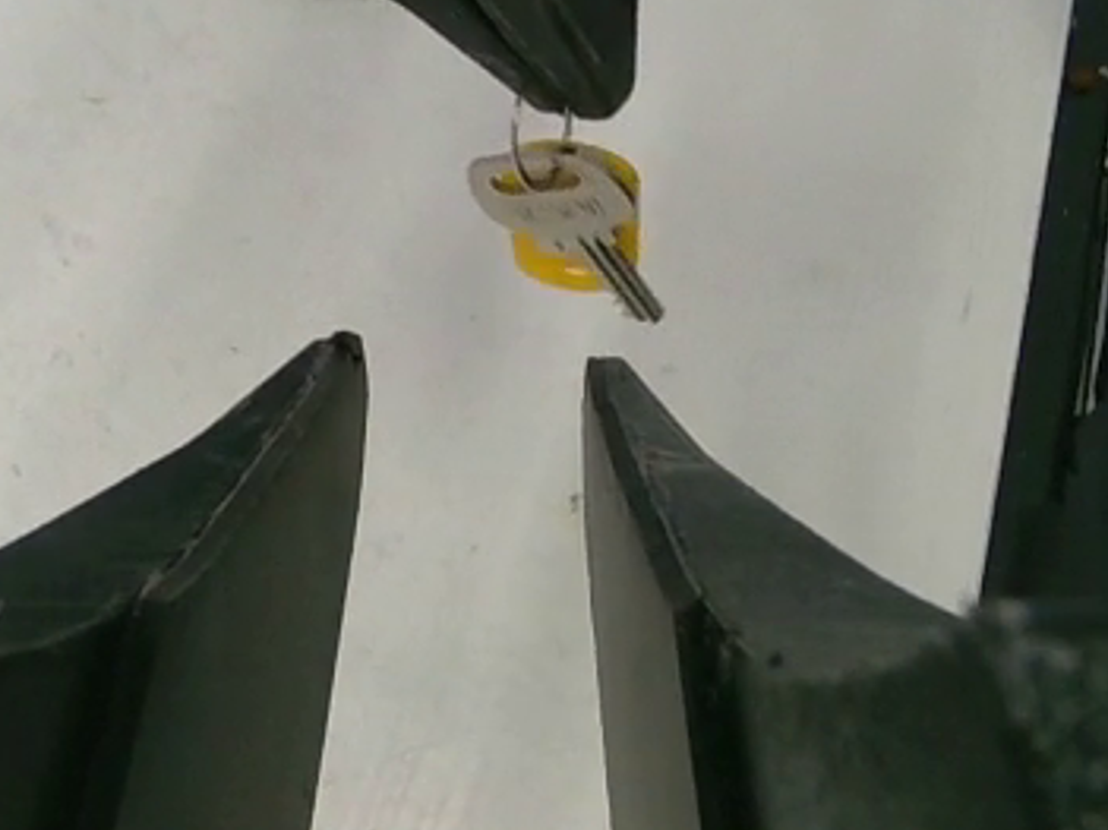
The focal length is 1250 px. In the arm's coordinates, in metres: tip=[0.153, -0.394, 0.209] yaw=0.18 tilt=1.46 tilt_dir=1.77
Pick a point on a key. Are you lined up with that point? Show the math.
Key: at (572, 206)
Where the gripper would land if lowered vertically: (570, 723)
Error right in the picture ≈ 0.012 m
Error up in the picture ≈ 0.044 m
Picture right, in the arm's axes = (cos(yaw), sin(yaw)) = (cos(0.18), sin(0.18)) = (0.984, 0.179)
Picture up, in the arm's axes = (-sin(yaw), cos(yaw)) = (-0.179, 0.984)
Move = error right × picture right + error up × picture up = 0.012 × (0.984, 0.179) + 0.044 × (-0.179, 0.984) = (0.004, 0.045) m
Goal = tip + move = (0.153, -0.394) + (0.004, 0.045) = (0.157, -0.349) m
Distance to move = √(0.004² + 0.045²) = 0.045 m
Lined up (within 0.02 m)? 0.045 ≥ 0.02, so no
